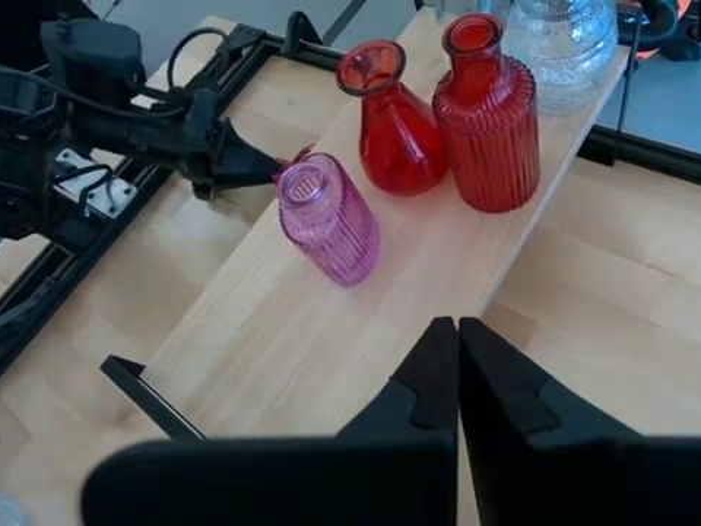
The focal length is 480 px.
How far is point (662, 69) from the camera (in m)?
1.506
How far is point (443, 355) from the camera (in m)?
0.083
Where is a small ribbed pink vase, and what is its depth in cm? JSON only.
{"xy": [326, 216], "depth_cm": 28.4}
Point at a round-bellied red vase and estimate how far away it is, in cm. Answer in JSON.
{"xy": [393, 124], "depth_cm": 29.5}
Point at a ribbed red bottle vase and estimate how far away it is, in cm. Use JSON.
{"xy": [485, 119], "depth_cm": 24.9}
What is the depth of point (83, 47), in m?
0.416
